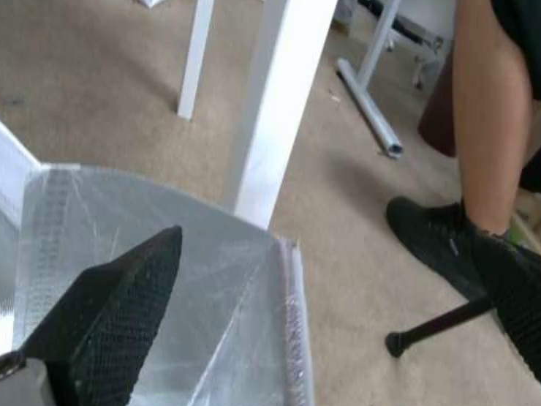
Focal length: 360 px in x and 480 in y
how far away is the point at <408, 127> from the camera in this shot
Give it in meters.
1.346 meters
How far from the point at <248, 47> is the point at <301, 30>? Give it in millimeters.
1093 millimeters
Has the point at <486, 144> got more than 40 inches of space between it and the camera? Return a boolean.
false
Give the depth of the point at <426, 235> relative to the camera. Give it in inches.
30.2 inches
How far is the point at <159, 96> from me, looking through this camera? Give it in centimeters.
82.1 centimeters
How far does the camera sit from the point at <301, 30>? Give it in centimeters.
20.2 centimeters
